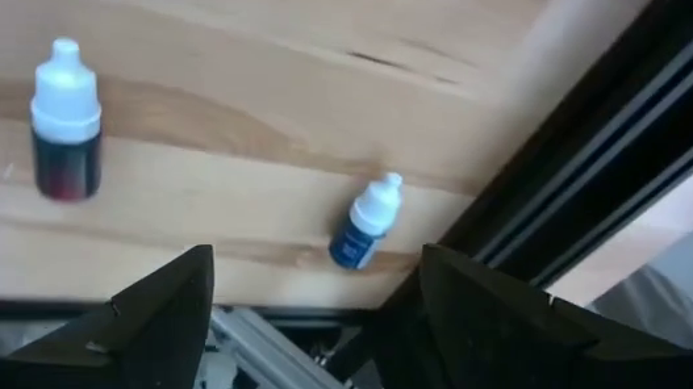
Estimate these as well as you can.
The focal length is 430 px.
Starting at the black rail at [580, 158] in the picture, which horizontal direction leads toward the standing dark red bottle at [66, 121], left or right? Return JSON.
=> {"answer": "left"}
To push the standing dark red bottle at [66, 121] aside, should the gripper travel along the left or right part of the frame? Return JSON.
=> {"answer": "left"}
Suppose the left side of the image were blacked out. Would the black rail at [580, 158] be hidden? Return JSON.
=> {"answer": "no"}
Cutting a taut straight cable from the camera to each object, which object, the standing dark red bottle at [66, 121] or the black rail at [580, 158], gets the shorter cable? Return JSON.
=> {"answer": "the standing dark red bottle"}
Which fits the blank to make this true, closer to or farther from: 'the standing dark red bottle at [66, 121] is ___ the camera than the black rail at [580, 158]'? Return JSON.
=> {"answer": "closer to"}
